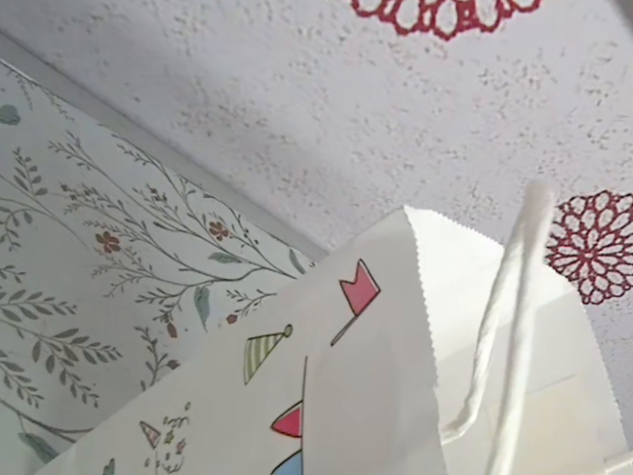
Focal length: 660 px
Input: Give me the range from the camera to point (x=11, y=259). Give it in centimetres.
Output: 42.2 centimetres
Input: Find the distance between point (x=139, y=328) and the camera. Give it in centimetres.
Output: 45.3 centimetres
Input: what depth is point (x=266, y=11) at
Give it in centimetres.
Output: 49.4 centimetres
Input: is point (x=172, y=235) more distant from the lens than point (x=246, y=188)
Output: no
Input: Taking depth into account, what's the distance between point (x=266, y=11) and point (x=172, y=235), in centimetres?
Output: 16.2 centimetres
Input: Give me the range from the camera to point (x=379, y=163). Give it in centimetres.
Output: 58.4 centimetres
